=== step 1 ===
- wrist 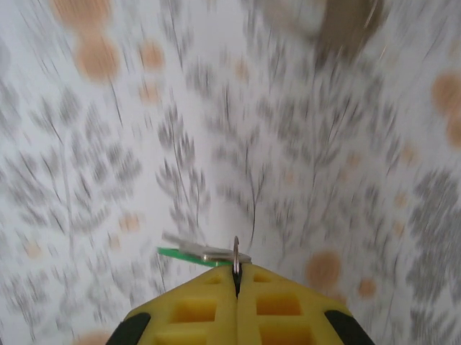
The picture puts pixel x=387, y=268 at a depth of 0.281 m.
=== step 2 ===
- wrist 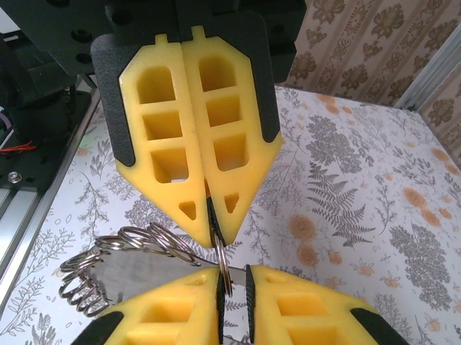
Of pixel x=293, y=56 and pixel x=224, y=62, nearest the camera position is pixel x=224, y=62.
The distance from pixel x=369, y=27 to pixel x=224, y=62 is 0.668 m.
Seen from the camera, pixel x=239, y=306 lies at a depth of 0.305 m.
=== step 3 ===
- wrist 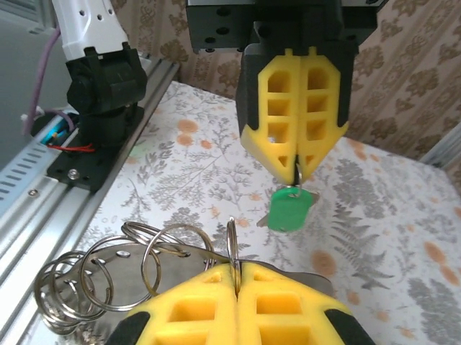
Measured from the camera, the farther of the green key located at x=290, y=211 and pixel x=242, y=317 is the green key located at x=290, y=211.
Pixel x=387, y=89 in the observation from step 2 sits 0.733 m from the camera.
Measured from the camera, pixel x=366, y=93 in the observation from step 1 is 0.258 m away.
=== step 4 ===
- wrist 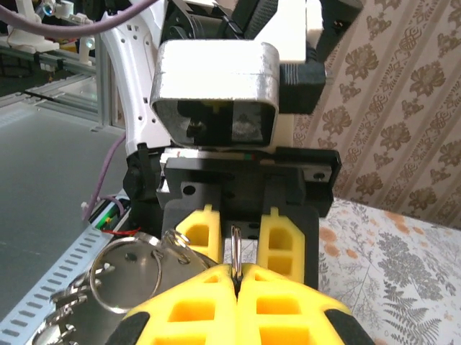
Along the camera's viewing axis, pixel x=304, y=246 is 0.127 m out.
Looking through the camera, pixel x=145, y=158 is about 0.375 m away.
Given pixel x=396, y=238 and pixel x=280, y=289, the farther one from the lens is pixel x=396, y=238.
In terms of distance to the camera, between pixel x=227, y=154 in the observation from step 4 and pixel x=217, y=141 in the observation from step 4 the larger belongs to pixel x=227, y=154 in the observation from step 4.
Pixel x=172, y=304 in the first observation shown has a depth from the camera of 0.069 m.
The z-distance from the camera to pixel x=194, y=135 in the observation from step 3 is 0.513 m.
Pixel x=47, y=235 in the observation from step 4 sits 0.413 m from the camera.
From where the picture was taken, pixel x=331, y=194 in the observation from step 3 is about 0.516 m away.
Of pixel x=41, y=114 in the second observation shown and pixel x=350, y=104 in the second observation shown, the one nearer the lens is pixel x=41, y=114 in the second observation shown.
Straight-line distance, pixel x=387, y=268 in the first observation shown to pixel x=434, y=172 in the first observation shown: 0.111 m.
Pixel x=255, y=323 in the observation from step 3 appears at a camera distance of 0.060 m.
